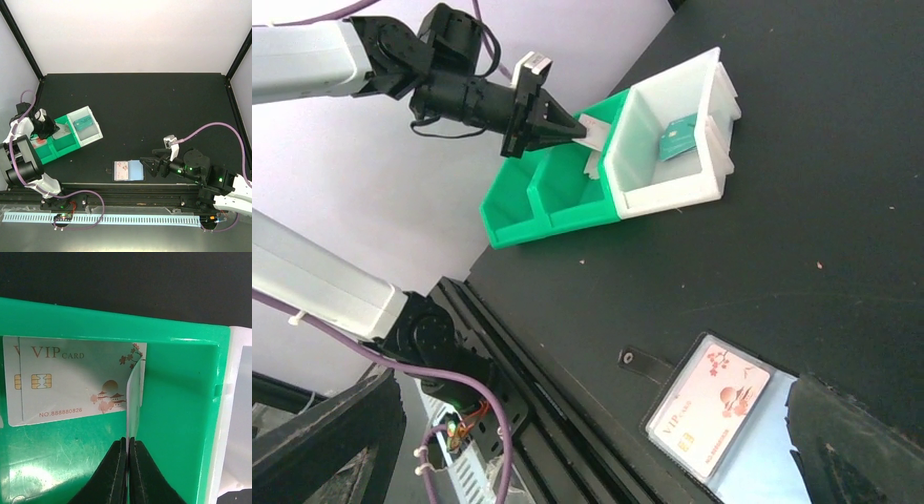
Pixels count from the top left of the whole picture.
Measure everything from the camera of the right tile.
Must the end effector translate rightward to align with the white card located at (713, 404)?
yep

if the hand moves 30 cm straight ahead, does it still fall short of the white card located at (713, 404)
nope

Along the hand's up/down axis, how far is the white card located at (713, 404) from the gripper's pointing line? In cm, please.
16.2 cm down

